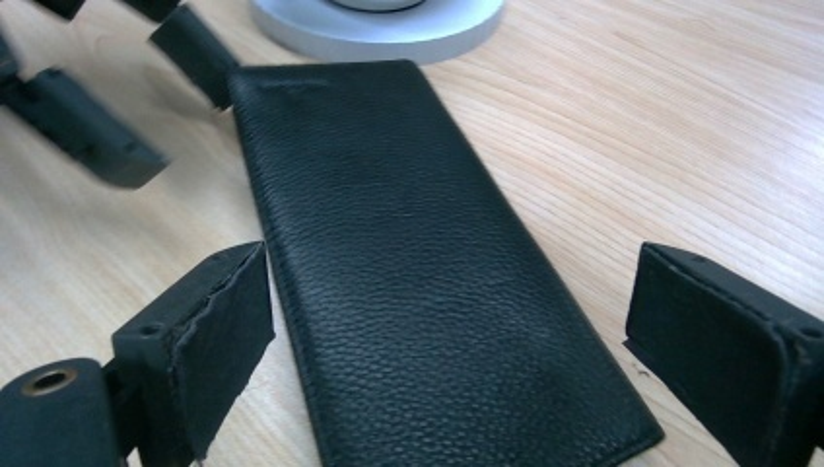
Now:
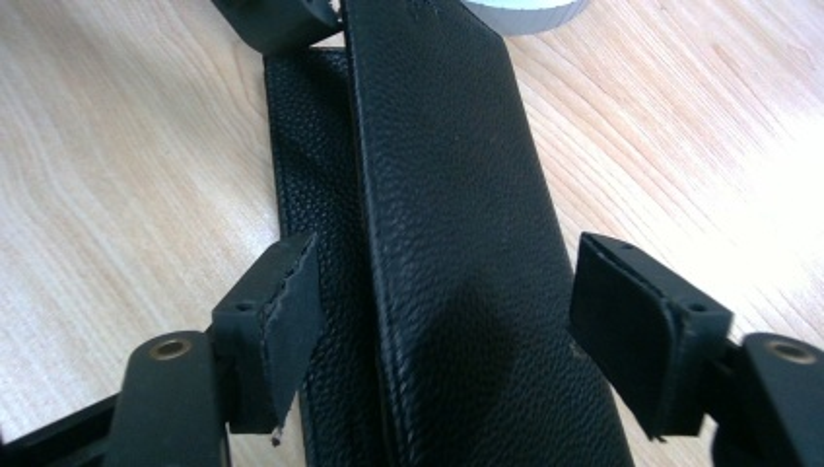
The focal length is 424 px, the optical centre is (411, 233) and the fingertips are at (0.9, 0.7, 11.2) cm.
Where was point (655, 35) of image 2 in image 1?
[560, 36]
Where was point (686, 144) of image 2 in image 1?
[611, 104]
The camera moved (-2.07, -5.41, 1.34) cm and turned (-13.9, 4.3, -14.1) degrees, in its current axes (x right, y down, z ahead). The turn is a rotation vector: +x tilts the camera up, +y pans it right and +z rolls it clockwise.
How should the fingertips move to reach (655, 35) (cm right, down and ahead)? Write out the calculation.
Match in image 1: (560, 36)
Lens distortion: small
Corrected for the turn = (560, 36) rotated by (13.9, -4.3, 14.1) degrees = (606, -51)
Parallax in y = -51 - 35 = -86 px
Pixels from centre = -51 - 233 = -284 px
Depth = (focal length * move down - pixels from centre * move ahead) / parallax = (424 * (-5.41) - (-284) * 1.34) / (-86) = (-2293.84 - (-380.56)) / (-86) = -1913.28 / (-86) = 22.2 cm
Right of the camera ~ 13.0 cm
Down from the camera ~ -10.4 cm
Offset = (right, down, depth) - fingertips = (13.0, -10.4, 22.2) - (0.9, 0.7, 11.2) = (12.1, -11.1, 11.0) cm
Is that point where the fingertips would close? no
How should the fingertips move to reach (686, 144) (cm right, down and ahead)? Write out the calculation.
Match in image 1: (611, 104)
Lens distortion: small
Corrected for the turn = (611, 104) rotated by (13.9, -4.3, 14.1) degrees = (630, 43)
Parallax in y = 43 - 144 = -101 px
Pixels from centre = 43 - 233 = -190 px
Depth = (focal length * move down - pixels from centre * move ahead) / parallax = (424 * (-5.41) - (-190) * 1.34) / (-101) = (-2293.84 - (-254.6)) / (-101) = -2039.24 / (-101) = 20.2 cm
Right of the camera ~ 13.3 cm
Down from the camera ~ -4.2 cm
Offset = (right, down, depth) - fingertips = (13.3, -4.2, 20.2) - (0.9, 0.7, 11.2) = (12.4, -4.9, 9.0) cm
Is that point where the fingertips would close? no
